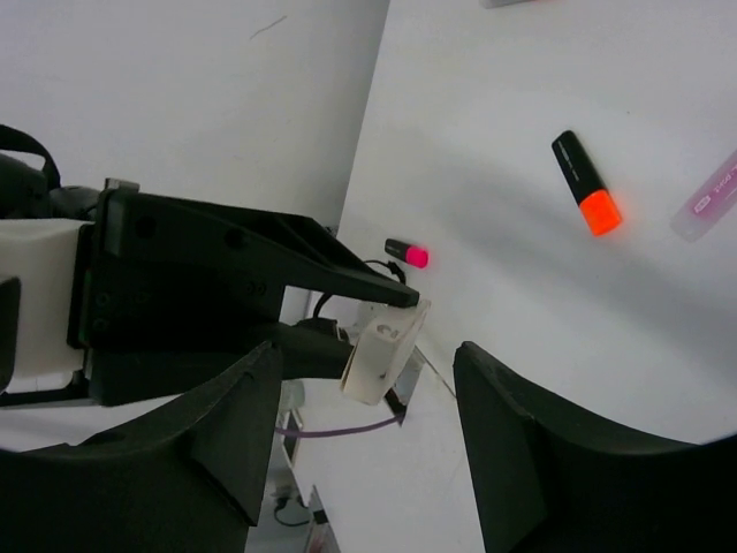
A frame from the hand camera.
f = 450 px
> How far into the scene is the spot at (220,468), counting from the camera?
8.7 centimetres
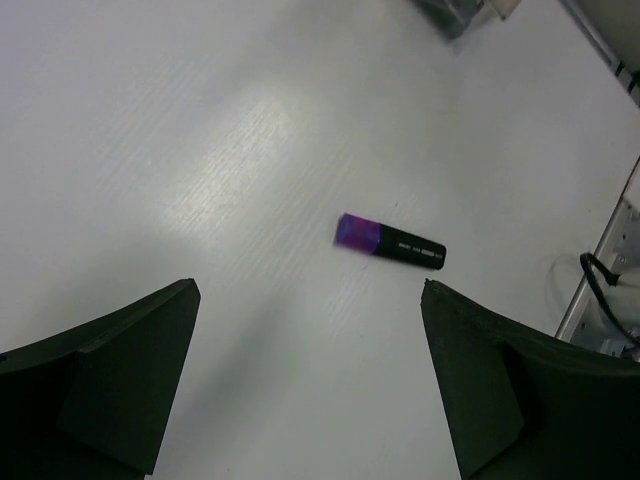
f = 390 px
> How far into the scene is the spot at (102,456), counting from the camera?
8.7 centimetres
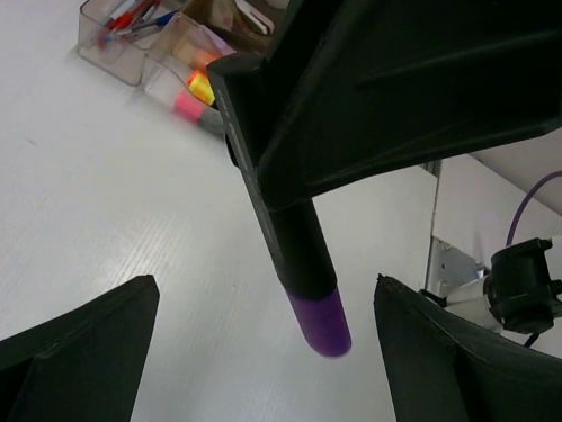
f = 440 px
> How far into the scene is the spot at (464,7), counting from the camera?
10.2 centimetres
